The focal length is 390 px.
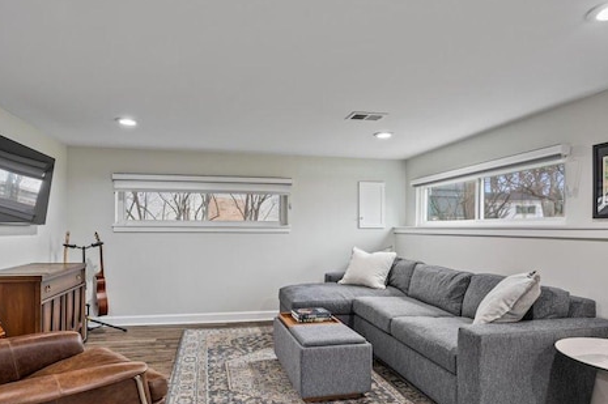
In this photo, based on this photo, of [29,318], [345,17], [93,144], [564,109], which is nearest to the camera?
[345,17]

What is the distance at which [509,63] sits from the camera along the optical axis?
2.45 meters

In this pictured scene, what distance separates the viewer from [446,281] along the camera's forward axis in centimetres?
372

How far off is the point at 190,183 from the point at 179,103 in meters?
1.86

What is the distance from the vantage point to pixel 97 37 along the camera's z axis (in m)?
2.04

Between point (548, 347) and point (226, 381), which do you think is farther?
point (226, 381)

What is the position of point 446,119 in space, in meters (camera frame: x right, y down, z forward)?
(1.24, -0.71, 3.62)

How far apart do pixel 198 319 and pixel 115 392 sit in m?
3.23

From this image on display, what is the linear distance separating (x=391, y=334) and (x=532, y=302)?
105 centimetres

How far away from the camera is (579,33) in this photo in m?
2.10

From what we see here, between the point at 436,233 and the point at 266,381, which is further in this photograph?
the point at 436,233

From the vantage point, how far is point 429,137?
4314 mm

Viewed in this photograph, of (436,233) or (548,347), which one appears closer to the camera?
(548,347)

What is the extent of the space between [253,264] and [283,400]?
2478 mm

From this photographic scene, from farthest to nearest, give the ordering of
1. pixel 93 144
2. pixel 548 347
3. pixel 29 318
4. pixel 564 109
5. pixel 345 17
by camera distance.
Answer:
pixel 93 144, pixel 564 109, pixel 29 318, pixel 548 347, pixel 345 17

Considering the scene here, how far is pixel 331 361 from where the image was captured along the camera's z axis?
265 centimetres

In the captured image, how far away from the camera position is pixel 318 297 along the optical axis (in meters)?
4.01

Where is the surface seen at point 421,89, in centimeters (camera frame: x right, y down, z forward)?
(81, -77, 287)

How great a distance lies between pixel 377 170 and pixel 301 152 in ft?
3.89

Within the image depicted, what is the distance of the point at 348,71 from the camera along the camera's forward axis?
8.30 ft

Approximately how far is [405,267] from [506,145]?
161cm

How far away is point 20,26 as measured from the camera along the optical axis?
193 cm

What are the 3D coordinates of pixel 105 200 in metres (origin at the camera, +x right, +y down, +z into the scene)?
(-2.40, -0.01, 4.64)
